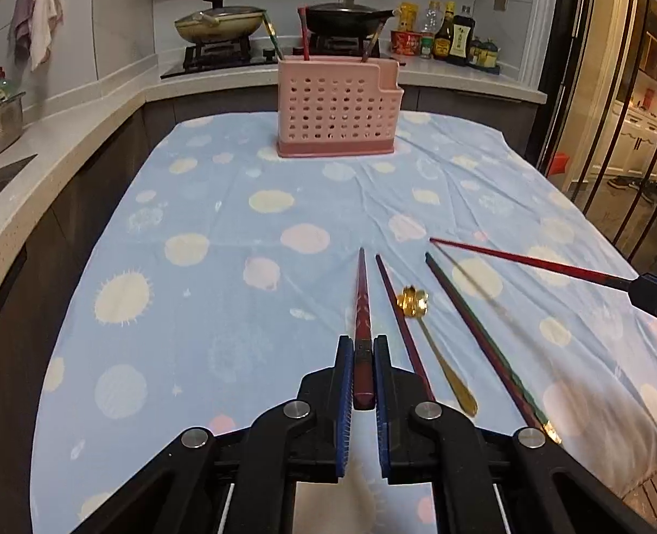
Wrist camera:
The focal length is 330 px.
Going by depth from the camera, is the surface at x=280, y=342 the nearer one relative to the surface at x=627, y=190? Yes
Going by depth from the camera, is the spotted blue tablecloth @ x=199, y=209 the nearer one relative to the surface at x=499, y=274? No
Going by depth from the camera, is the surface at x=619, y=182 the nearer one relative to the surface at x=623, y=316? No
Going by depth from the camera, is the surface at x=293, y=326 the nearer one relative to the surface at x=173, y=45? Yes
